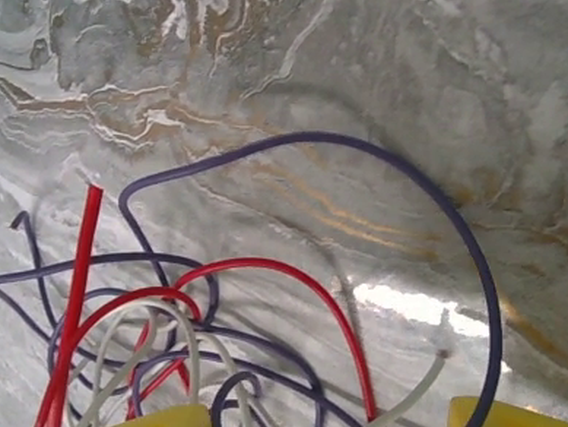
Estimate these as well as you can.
Q: If I'm looking through this camera, how far away is pixel (238, 366)?
A: 14.1cm
Q: how far away is pixel (317, 421) from the camera in this shot
A: 13.1cm
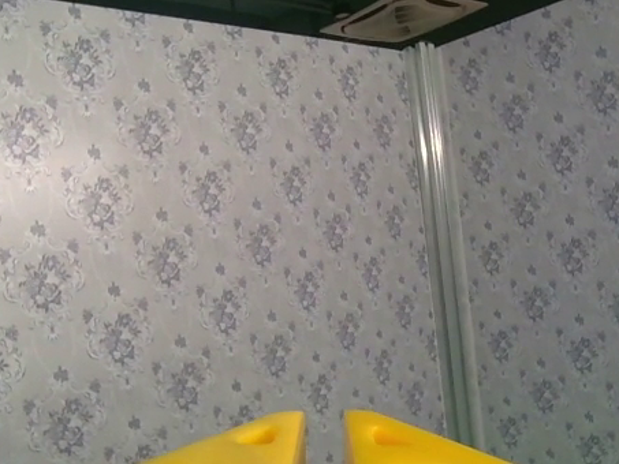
Q: If I'm looking through this camera, how far away is pixel (21, 416)?
A: 44.8cm
Q: how far away is pixel (302, 305) from the camera in this shot
A: 65.0cm
